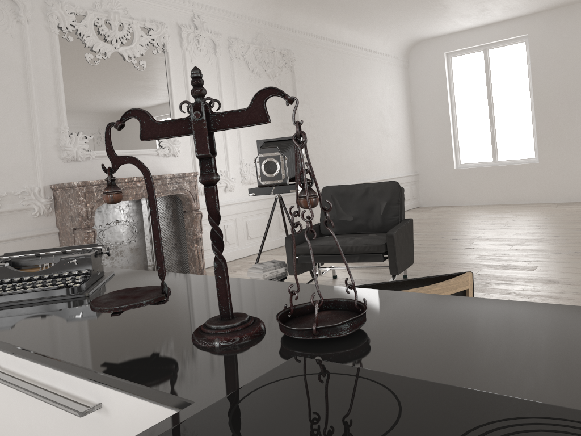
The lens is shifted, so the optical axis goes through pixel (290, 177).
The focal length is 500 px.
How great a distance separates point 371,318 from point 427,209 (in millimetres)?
10639

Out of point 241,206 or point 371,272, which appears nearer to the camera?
point 371,272

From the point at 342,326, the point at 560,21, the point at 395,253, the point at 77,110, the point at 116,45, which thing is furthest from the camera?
the point at 560,21

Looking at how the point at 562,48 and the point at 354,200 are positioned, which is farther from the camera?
the point at 562,48

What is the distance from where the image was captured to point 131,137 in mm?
5710

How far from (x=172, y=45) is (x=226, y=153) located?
1578 millimetres

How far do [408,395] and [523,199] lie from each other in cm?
1094

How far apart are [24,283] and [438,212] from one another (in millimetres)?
9745

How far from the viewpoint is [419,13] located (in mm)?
9288

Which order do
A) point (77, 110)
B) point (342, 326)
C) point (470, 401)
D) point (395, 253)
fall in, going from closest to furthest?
point (470, 401) < point (342, 326) < point (395, 253) < point (77, 110)

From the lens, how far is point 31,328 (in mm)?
1065

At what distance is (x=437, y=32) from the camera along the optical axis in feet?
35.7

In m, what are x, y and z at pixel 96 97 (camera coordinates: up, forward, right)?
(0.87, 5.40, -2.09)

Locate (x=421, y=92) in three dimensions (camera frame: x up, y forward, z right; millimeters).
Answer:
(1984, 11633, 3046)

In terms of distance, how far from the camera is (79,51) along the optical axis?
5279 mm

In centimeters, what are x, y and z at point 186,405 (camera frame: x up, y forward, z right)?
(-29, 65, -14)

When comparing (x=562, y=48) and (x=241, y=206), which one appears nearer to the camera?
(x=241, y=206)

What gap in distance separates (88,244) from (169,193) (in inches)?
156

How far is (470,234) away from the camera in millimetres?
7201

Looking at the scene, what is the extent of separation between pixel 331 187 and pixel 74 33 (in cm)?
313

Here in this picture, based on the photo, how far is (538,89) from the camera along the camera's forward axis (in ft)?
33.2

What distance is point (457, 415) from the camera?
1.76ft

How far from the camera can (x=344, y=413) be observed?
1.84 feet
